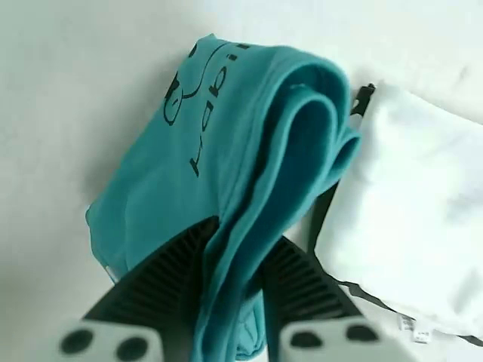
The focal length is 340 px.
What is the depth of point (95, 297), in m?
0.251
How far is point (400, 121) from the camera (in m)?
0.231
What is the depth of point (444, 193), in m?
0.236
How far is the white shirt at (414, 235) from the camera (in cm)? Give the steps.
Physical span ~ 14.3 cm
Endpoints: (394, 310), (449, 112)
Span in pixels = sqrt((449 - 394)**2 + (310 - 112)**2) = 205 px
Depth = focal length * physical span / span in pixels = 340 * 14.3 / 205 = 23.7 cm
